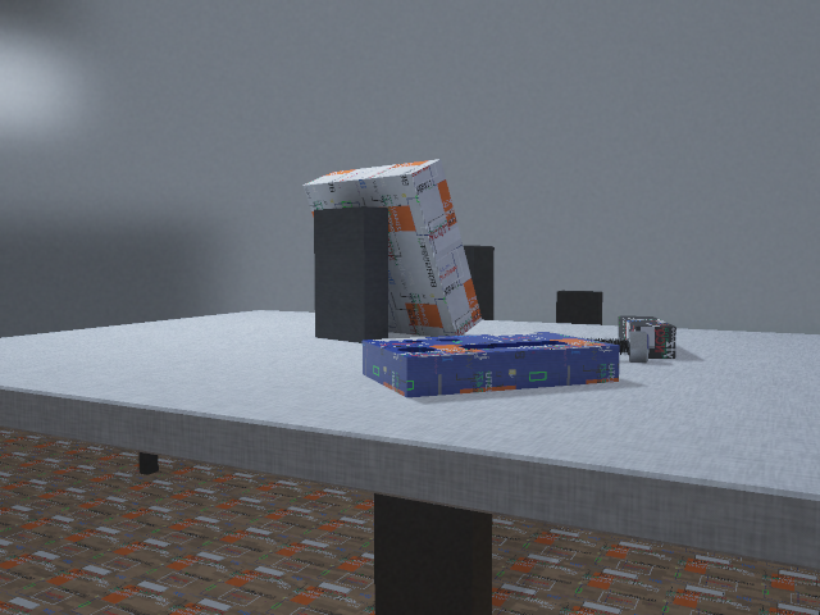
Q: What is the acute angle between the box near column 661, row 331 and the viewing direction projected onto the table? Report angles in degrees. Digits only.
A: 8
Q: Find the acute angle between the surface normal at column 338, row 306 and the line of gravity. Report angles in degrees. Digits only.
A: 90
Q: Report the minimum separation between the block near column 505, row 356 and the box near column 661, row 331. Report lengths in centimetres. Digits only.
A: 8
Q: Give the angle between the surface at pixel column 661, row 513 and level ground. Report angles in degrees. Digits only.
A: 90
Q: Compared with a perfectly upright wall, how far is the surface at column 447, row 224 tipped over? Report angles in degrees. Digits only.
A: 0
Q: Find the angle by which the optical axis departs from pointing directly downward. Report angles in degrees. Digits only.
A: 86
